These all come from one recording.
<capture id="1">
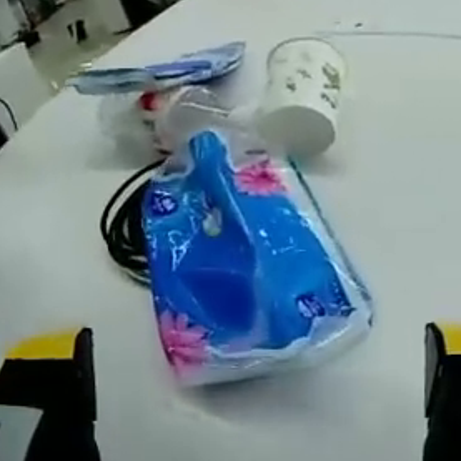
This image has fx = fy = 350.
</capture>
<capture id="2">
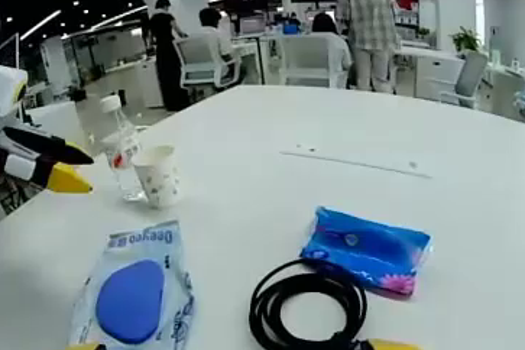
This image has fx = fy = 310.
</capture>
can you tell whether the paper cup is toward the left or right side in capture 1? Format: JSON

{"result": "right"}

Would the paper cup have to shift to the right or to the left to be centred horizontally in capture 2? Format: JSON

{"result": "right"}

